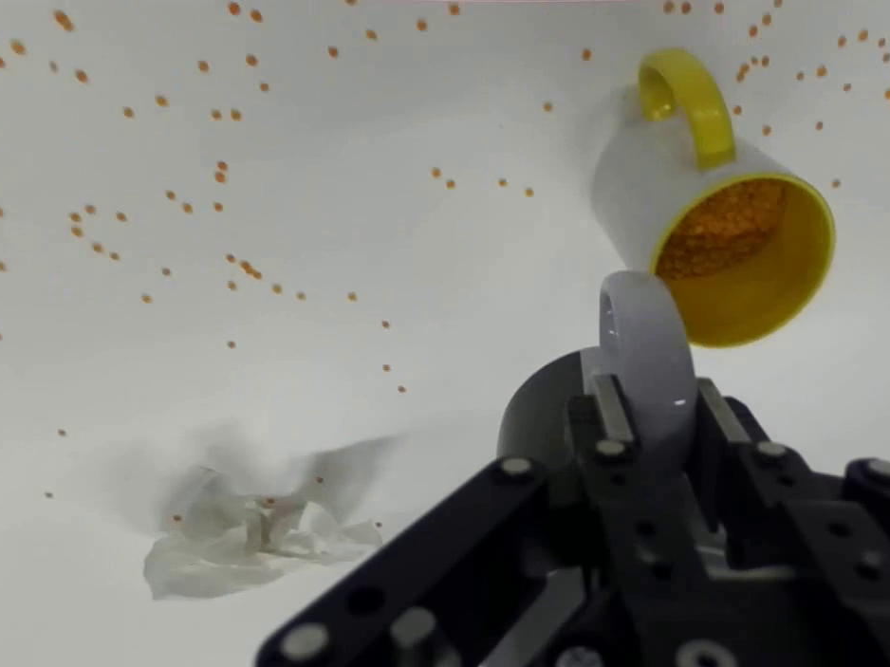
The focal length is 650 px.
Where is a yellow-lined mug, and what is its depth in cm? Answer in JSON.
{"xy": [717, 224], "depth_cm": 29.7}
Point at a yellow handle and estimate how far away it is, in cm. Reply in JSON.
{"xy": [675, 79], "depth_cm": 25.4}
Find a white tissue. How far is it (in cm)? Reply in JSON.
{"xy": [245, 539], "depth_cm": 41.1}
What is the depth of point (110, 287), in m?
0.331
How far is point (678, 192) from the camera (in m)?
0.260
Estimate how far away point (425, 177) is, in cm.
32.5
